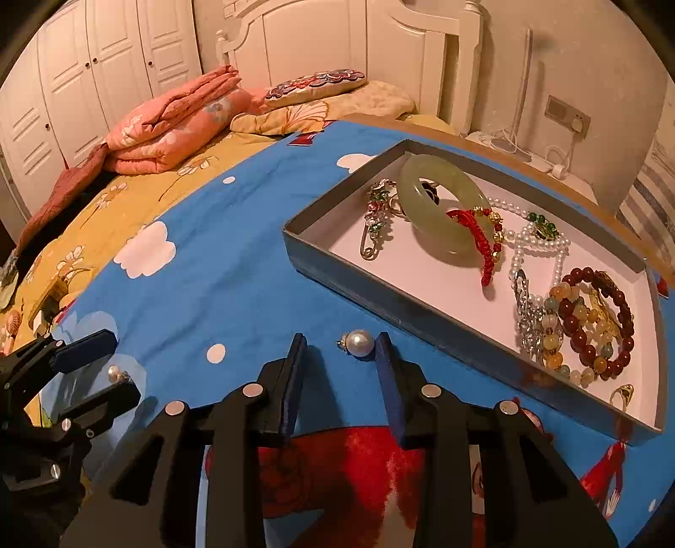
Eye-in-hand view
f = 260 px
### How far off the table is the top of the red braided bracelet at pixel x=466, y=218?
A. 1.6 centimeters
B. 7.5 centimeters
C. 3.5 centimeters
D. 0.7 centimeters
C.

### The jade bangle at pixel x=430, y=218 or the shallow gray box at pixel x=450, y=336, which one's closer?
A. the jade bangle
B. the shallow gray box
B.

